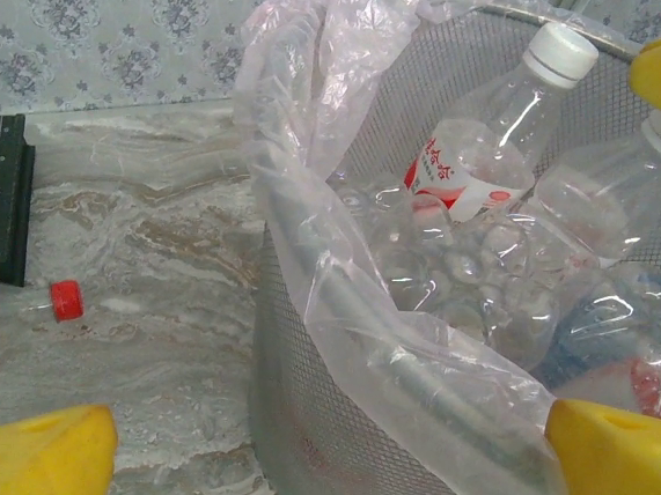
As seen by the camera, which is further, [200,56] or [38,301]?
[200,56]

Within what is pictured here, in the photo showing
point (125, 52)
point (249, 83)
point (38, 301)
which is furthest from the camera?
point (125, 52)

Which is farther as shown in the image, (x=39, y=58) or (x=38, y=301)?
(x=39, y=58)

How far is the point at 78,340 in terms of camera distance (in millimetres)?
360

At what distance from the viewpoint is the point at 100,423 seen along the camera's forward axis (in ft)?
0.285

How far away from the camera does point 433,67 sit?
24.4 cm

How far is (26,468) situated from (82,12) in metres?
0.528

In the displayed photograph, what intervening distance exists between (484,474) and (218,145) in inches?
19.65

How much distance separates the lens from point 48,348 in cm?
35.0

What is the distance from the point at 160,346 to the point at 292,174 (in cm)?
29.8

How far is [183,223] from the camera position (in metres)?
0.456

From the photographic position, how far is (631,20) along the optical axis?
67.5cm

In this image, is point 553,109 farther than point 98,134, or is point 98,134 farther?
point 98,134

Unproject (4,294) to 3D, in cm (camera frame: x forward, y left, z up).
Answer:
(36.3, 26.8, -3.8)

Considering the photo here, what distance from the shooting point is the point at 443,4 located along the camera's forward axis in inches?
8.73

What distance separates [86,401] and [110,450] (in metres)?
0.288

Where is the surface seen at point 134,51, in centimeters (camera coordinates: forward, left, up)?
(51.8, 22.5, 22.5)

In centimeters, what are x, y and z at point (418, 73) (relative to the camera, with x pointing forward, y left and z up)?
(24.2, -4.6, 9.2)

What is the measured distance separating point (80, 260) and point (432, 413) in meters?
0.392

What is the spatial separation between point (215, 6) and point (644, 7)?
59.8 cm

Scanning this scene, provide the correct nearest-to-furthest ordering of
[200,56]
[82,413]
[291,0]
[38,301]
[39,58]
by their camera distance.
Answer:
[82,413] < [291,0] < [38,301] < [39,58] < [200,56]

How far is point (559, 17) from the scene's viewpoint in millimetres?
245

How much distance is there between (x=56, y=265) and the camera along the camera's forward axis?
1.296 ft
